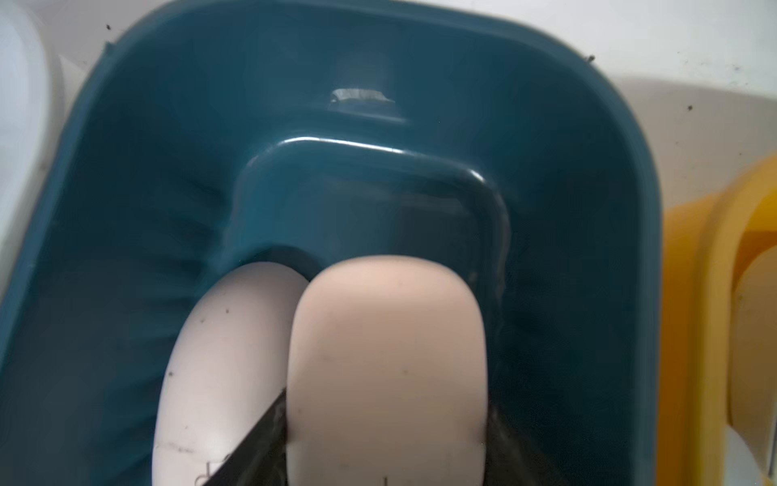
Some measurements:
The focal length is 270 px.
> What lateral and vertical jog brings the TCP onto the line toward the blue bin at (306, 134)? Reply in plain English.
4.1 cm left and 7.1 cm up in the gripper's own frame.
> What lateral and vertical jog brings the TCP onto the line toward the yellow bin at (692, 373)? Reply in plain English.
7.6 cm right and 3.0 cm up in the gripper's own frame.
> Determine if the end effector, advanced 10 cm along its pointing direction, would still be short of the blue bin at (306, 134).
Nope.
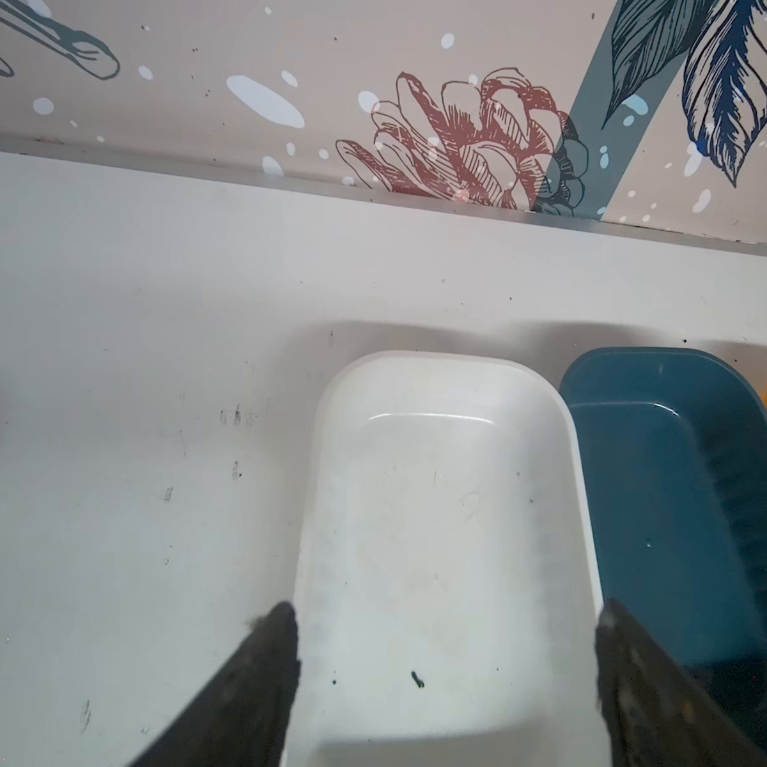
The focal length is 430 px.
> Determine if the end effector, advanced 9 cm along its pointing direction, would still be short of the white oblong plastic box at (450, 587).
Yep.
